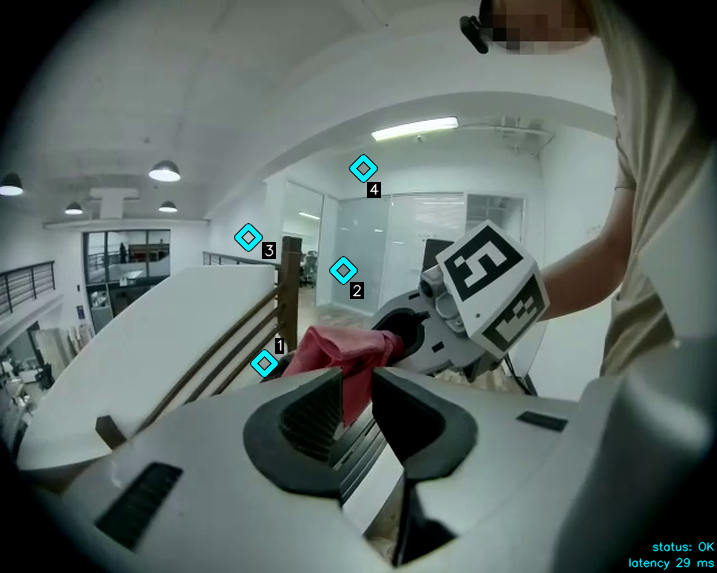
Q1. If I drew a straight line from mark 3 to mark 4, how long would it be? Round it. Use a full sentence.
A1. The direct distance between mark 3 and mark 4 works out to 2.7m.

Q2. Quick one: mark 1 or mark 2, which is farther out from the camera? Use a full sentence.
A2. Of mark 2 and mark 1, the more distant from the viewpoint is mark 2.

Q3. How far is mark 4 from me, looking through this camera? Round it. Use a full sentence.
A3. Relative to the camera, mark 4 sits at a depth of 3.2m.

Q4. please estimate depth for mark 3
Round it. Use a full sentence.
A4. The distance from the camera to mark 3 comes out to 2.7m.

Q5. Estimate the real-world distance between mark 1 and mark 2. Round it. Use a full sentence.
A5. Measured in 3D, the distance from mark 1 to mark 2 is 2.6m.

